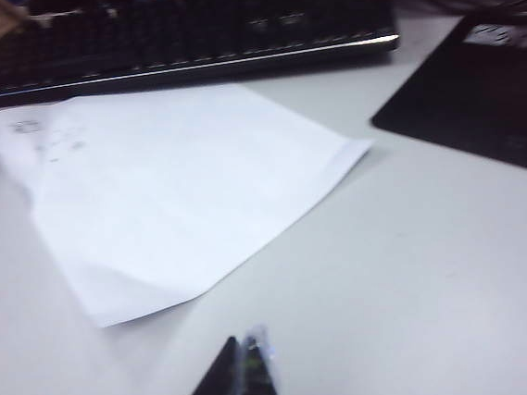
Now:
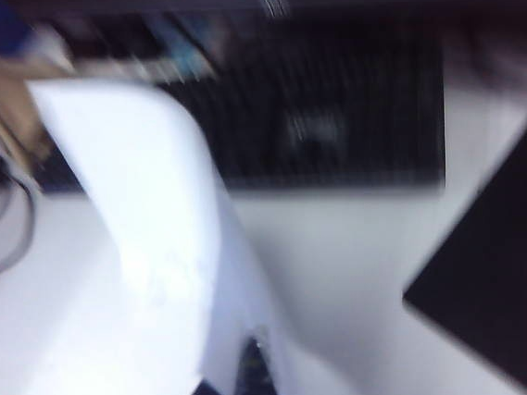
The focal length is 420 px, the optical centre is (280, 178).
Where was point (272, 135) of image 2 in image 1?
[238, 25]
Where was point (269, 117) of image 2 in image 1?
[235, 14]
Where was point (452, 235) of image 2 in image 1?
[409, 85]
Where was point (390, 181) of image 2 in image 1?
[351, 39]
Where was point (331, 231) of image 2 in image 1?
[296, 98]
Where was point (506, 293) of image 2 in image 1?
[463, 111]
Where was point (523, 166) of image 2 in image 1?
[462, 42]
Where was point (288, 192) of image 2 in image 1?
[253, 76]
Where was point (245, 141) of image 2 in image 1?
[212, 32]
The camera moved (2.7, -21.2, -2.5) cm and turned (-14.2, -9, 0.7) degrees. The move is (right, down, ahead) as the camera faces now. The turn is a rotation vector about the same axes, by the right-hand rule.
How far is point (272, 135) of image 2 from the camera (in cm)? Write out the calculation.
Match in image 1: (238, 25)
Lens distortion: small
Corrected for the turn = (238, 25) rotated by (14.2, 9, -0.7) degrees = (300, -107)
Disparity in y = -107 - 135 = -242 px
Pixels from centre = -107 - 178 = -285 px
Depth = (focal length * move down - pixels from centre * move ahead) / disparity = (420 * (-21.2) - (-285) * (-2.5)) / (-242) = (-8904 - 712.5) / (-242) = -9616.5 / (-242) = 39.7 cm
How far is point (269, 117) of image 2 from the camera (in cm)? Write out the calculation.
Match in image 1: (235, 14)
Lens distortion: small
Corrected for the turn = (235, 14) rotated by (14.2, 9, -0.7) degrees = (297, -120)
Disparity in y = -120 - 117 = -237 px
Pixels from centre = -120 - 178 = -298 px
Depth = (focal length * move down - pixels from centre * move ahead) / disparity = (420 * (-21.2) - (-298) * (-2.5)) / (-237) = (-8904 - 745) / (-237) = -9649 / (-237) = 40.7 cm
